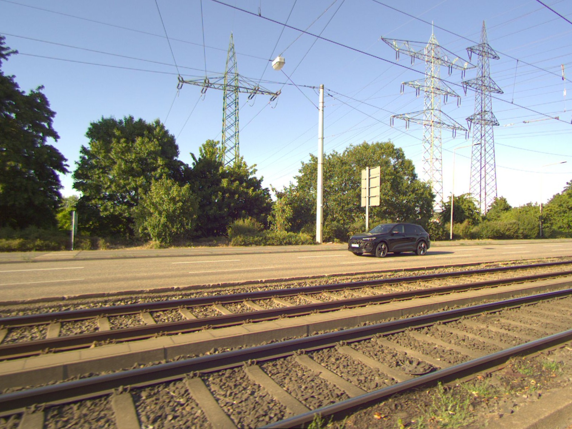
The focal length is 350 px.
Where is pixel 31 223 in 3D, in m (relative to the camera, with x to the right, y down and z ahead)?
(-15.66, 0.55, 21.70)

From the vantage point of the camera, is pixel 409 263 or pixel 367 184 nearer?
pixel 409 263

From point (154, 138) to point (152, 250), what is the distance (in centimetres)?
921

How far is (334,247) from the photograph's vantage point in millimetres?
22042

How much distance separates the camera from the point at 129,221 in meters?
24.2

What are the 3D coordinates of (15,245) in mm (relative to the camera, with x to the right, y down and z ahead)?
(-12750, 1396, 16608)

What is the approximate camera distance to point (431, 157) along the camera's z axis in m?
60.9

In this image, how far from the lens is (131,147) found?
23430 millimetres

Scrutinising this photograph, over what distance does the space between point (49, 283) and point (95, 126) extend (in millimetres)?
18063

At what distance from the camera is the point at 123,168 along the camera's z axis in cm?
2188

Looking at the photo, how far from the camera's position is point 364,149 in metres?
36.5

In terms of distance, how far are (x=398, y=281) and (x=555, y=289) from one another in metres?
3.44

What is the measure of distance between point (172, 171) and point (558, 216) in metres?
51.2

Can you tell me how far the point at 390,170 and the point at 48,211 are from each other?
30.4 metres

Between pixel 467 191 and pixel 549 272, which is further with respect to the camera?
pixel 467 191

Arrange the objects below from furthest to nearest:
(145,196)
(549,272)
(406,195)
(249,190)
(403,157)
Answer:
(403,157) > (406,195) > (249,190) > (145,196) > (549,272)

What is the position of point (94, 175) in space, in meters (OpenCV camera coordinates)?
(-11.85, -2.29, 21.74)

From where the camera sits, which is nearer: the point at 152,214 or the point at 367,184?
the point at 152,214

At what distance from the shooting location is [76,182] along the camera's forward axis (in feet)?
72.2

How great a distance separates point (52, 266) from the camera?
12.0 m

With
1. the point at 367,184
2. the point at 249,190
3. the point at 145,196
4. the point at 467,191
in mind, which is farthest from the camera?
the point at 467,191

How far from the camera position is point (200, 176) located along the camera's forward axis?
89.2 feet

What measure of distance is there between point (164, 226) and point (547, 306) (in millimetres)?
17952
